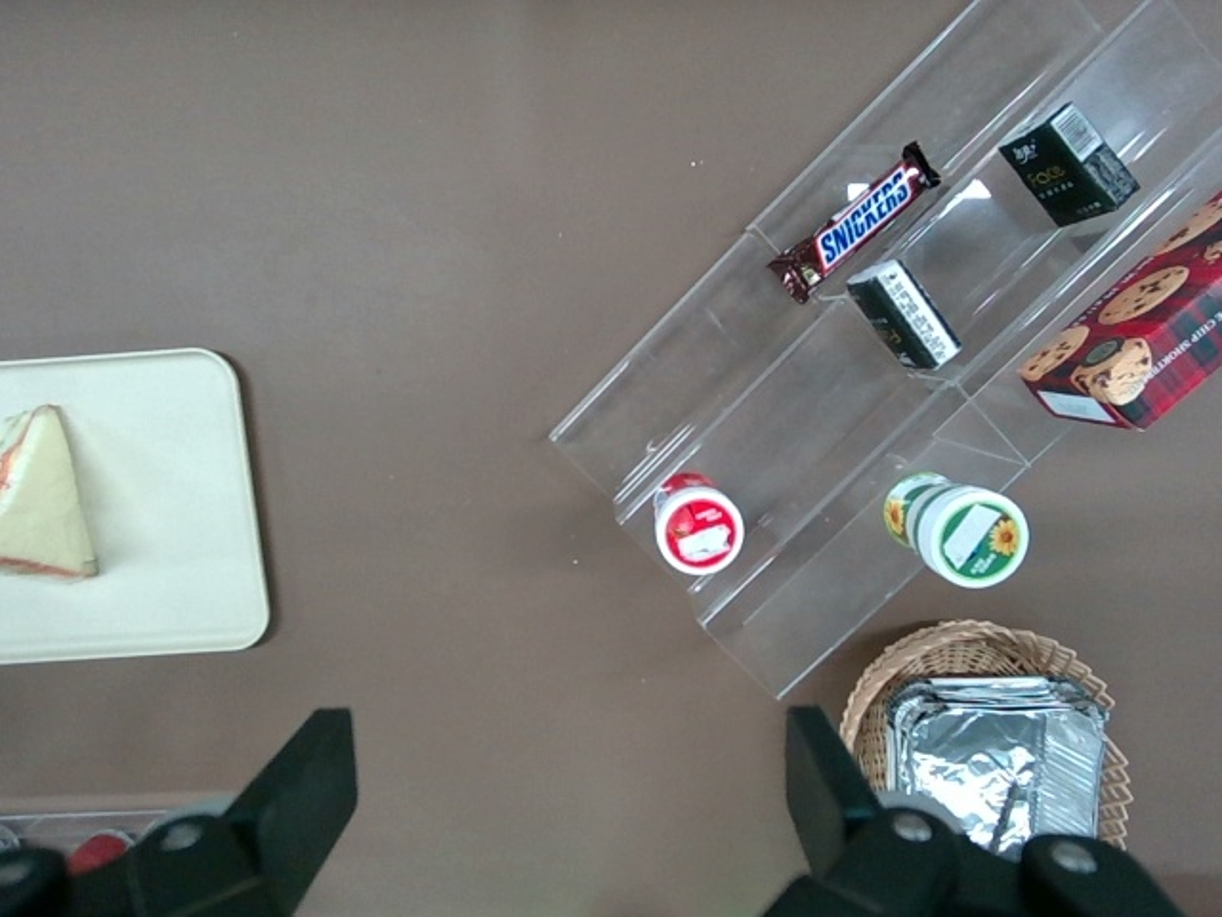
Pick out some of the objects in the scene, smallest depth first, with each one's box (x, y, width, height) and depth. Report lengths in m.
- white green container: [884, 474, 145, 114], 0.387 m
- chocolate bar: [846, 260, 114, 109], 0.429 m
- white red container: [655, 472, 90, 105], 0.430 m
- chocolate bar: [769, 141, 172, 163], 0.511 m
- wicker basket: [840, 621, 292, 227], 0.645 m

